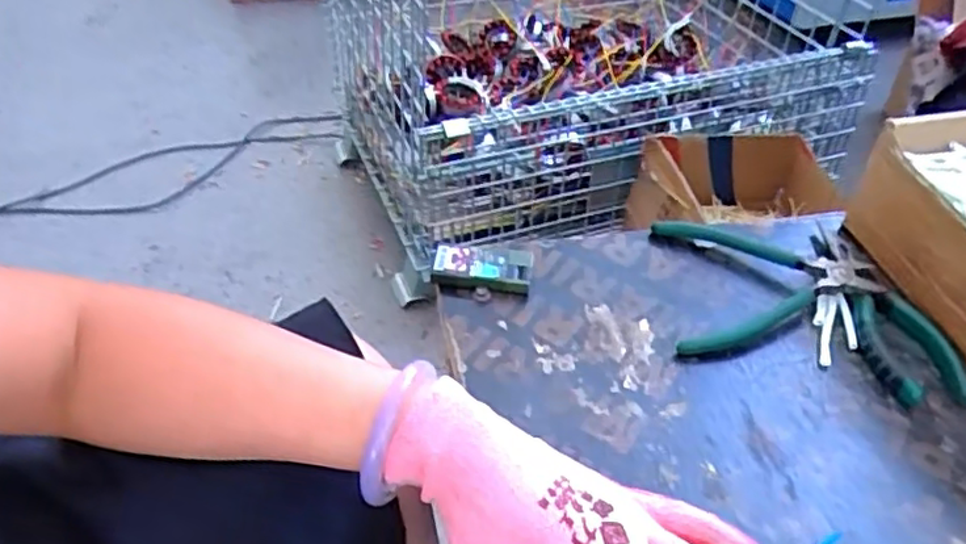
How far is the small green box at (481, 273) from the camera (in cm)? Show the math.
Edge pixels: (433, 261), (530, 273)
Physical size parallel to the image plane ≈ 6.8 cm
Size in the image = √((530 - 433)² + (273 - 261)²) = 98 px
Focal length ≈ 760 px
Depth = focal length × physical size / size in the image = 760 × 6.8 / 98 = 52.7 cm
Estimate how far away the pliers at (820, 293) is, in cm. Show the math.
Edge pixels: (650, 227), (886, 291)
Physical size parallel to the image plane ≈ 16.8 cm
Size in the image = √((886 - 650)² + (291 - 227)²) = 245 px
Depth = focal length × physical size / size in the image = 760 × 16.8 / 245 = 52.1 cm
